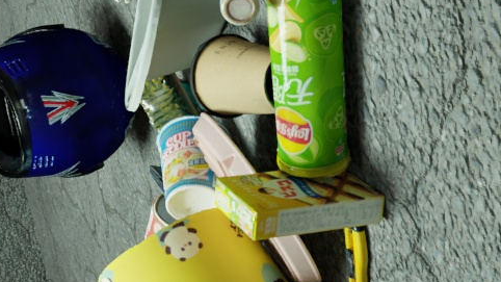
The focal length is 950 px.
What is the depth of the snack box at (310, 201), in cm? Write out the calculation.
Edge pixels: (222, 211), (381, 193)
Physical size ≈ 15.2 cm
Apparent size = sqrt((381 - 222)^2 + (211 - 193)^2) = 160 px
Depth = focal length * physical size / apparent size = 950 * 15.2 / 160 = 90.2 cm
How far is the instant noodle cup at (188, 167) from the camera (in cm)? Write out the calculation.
Edge pixels: (179, 116), (192, 214)
Physical size ≈ 12.3 cm
Apparent size = sqrt((192 - 179)^2 + (214 - 116)^2) = 99 px
Depth = focal length * physical size / apparent size = 950 * 12.3 / 99 = 118.0 cm
